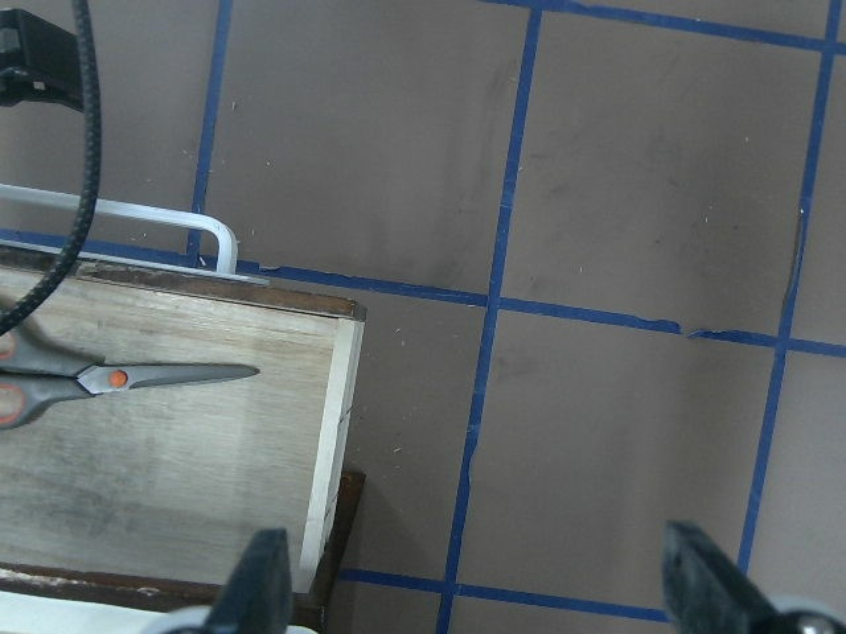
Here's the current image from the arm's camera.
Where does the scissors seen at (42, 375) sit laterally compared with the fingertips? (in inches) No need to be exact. Probably 10 inches to the left.
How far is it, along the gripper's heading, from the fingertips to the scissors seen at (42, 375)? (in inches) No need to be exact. About 8 inches, forward only.
